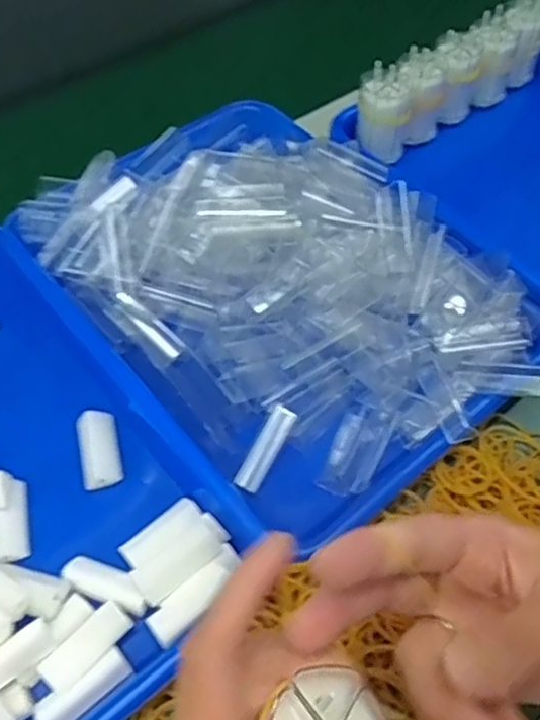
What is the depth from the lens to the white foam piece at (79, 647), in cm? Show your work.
Edges: (46, 684), (122, 610)
True span across the view ≈ 5.2 cm
Span in pixels = √((122 - 46)² + (684 - 610)²) = 106 px
Focal length ≈ 660 px
Distance = focal length × true span / span in pixels = 660 × 5.2 / 106 = 32.4 cm
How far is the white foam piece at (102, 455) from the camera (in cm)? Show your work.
Edges: (93, 409), (104, 488)
True span across the view ≈ 4.8 cm
Span in pixels = √((104 - 93)² + (488 - 409)²) = 80 px
Distance = focal length × true span / span in pixels = 660 × 4.8 / 80 = 39.6 cm
